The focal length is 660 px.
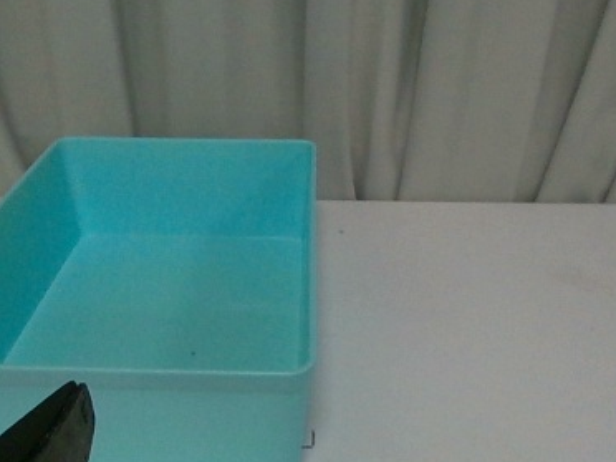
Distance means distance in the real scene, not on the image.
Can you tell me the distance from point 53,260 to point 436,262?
334 millimetres

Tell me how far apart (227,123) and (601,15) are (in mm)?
356

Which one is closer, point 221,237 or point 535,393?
point 535,393

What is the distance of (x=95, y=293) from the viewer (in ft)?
1.759

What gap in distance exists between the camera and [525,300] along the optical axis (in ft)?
1.810

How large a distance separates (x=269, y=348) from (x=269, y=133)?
0.248 m

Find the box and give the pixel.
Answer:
[101,424]

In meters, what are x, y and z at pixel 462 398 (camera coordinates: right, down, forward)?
(0.105, 0.114, 0.448)

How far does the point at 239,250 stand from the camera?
60.5cm

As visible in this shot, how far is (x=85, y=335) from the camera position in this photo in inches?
19.32

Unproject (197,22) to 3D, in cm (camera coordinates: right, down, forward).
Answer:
(-9.8, -18.5, 58.9)

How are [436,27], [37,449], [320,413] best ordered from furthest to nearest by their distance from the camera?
[436,27]
[320,413]
[37,449]

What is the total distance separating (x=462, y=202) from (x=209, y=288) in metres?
0.296

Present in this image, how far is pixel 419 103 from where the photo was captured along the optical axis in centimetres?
63.1

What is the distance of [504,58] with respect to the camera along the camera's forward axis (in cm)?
61.0

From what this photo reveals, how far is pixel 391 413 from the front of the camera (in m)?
0.433

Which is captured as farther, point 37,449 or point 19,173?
point 19,173

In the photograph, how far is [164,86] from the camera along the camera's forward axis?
62.4 cm
